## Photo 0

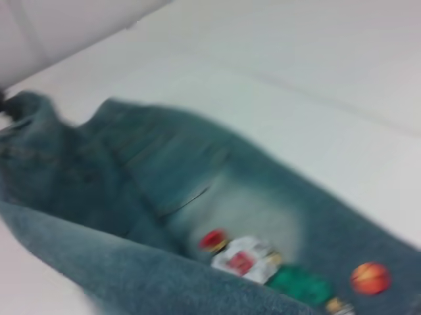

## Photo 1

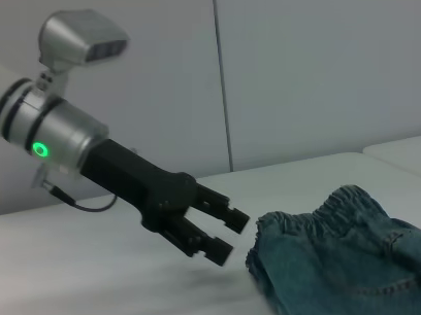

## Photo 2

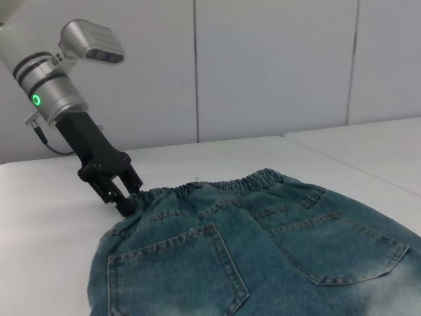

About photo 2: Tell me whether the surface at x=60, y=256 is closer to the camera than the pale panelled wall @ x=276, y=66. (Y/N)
Y
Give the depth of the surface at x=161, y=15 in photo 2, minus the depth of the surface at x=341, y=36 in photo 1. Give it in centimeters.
-13.8 cm
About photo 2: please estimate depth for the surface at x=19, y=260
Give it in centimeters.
Approximately 43.8 cm
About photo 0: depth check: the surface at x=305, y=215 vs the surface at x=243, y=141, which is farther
The surface at x=243, y=141
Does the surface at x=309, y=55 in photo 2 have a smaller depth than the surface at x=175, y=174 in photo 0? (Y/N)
N
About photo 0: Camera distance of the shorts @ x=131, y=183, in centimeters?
Approximately 49.6 cm
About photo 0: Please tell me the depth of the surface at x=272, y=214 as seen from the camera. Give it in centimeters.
Approximately 40.7 cm
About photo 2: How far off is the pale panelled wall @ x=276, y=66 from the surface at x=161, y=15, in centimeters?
Approximately 28.1 cm
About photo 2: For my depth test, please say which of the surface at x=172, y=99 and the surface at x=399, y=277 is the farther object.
The surface at x=172, y=99
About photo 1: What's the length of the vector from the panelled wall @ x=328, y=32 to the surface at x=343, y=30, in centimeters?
Approximately 2.4 cm
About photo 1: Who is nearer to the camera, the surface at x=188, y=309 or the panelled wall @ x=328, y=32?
The surface at x=188, y=309
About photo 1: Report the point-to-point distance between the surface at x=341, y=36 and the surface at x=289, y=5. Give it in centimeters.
Approximately 9.6 cm
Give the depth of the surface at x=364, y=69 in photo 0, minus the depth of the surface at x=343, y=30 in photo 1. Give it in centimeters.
-34.6 cm
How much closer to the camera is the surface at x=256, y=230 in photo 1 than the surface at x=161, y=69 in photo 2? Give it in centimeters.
13.0 cm
